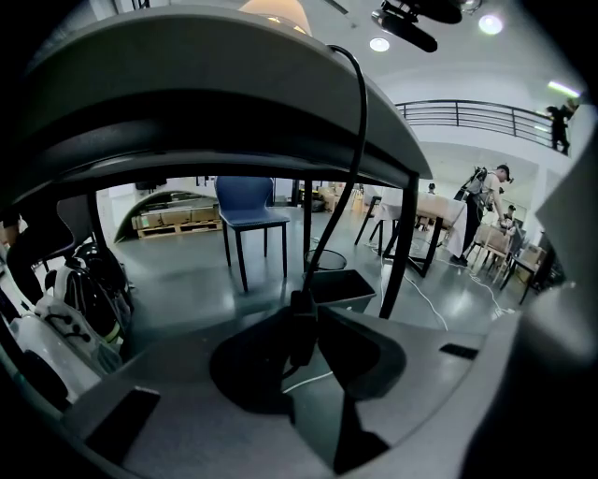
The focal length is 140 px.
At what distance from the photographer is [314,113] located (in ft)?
0.401

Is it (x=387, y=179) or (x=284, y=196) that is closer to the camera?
(x=387, y=179)

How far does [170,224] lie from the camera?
60.96 inches

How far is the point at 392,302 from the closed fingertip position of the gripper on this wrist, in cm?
53.3

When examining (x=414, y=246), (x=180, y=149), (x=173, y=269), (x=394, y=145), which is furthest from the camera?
(x=414, y=246)

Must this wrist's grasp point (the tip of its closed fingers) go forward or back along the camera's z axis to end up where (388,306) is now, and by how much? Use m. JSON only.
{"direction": "forward", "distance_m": 0.361}

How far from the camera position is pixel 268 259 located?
1.240 metres

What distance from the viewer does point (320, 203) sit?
3.716 m

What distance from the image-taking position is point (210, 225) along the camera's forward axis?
183.1 cm

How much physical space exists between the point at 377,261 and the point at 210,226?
2.171 metres

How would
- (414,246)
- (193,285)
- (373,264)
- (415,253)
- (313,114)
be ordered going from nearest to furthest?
(313,114) → (193,285) → (373,264) → (415,253) → (414,246)

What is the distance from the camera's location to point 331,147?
0.156 m

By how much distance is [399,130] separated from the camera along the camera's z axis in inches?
4.85

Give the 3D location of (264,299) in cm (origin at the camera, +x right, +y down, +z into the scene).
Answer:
(-20.8, 36.6, 79.8)

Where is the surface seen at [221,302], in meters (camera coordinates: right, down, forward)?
(-0.455, 0.374, 0.729)

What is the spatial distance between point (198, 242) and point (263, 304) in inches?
48.07

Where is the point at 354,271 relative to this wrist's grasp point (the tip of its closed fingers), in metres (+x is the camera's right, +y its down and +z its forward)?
(0.249, 0.101, 0.520)

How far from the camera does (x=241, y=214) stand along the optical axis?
928 millimetres

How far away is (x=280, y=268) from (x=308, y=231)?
0.439 metres

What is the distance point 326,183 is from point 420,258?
3509 mm

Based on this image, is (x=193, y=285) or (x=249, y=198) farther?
(x=249, y=198)

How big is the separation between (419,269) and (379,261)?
41.6 centimetres

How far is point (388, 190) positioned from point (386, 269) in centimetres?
74.8

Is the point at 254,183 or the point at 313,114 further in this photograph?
the point at 254,183

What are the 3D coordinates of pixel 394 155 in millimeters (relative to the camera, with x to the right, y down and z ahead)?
(179, -156, 214)

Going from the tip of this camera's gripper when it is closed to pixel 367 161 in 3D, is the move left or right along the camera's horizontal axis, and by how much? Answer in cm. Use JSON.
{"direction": "right", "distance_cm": 10.1}

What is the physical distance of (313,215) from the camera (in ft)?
10.811
